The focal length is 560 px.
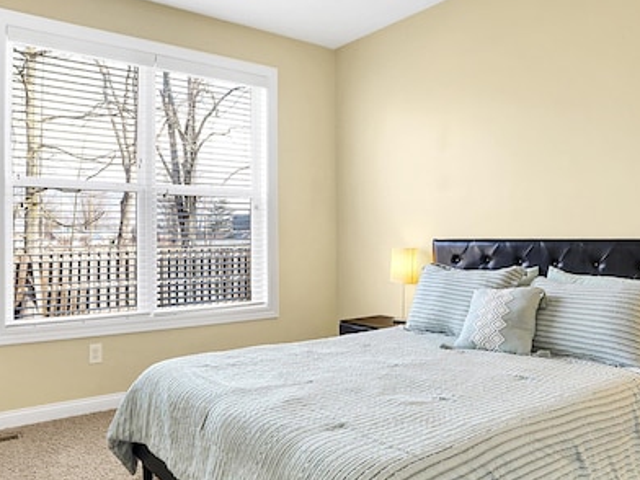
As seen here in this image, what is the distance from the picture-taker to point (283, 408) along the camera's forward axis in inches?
72.2

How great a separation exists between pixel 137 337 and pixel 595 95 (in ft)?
10.6

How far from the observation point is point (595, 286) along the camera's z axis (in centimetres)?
267

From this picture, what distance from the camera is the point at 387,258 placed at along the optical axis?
14.4 feet

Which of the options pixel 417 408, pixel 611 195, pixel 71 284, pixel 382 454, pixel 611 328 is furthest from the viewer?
pixel 71 284

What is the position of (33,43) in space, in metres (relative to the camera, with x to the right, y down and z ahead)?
(-1.75, -1.20, 3.49)

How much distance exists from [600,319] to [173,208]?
285 cm

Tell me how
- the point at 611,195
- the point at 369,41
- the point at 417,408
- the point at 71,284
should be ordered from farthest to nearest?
the point at 369,41, the point at 71,284, the point at 611,195, the point at 417,408

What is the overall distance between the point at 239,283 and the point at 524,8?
2.76 m

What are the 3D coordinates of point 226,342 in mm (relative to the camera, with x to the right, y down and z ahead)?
(-707, 772, 4262)

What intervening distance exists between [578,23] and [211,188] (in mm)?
2651

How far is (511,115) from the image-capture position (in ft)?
11.4

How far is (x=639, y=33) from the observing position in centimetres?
286

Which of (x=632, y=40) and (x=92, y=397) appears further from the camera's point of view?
(x=92, y=397)

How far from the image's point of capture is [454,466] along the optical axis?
1483mm

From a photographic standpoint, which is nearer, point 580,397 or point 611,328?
point 580,397

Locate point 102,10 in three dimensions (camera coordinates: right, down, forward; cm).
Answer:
(-142, -150, 372)

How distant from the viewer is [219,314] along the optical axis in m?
4.23

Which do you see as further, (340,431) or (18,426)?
(18,426)

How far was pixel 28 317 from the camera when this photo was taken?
11.6ft

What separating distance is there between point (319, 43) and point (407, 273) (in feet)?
6.96

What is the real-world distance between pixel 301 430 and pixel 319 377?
0.56 m

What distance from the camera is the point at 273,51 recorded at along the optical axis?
14.8ft
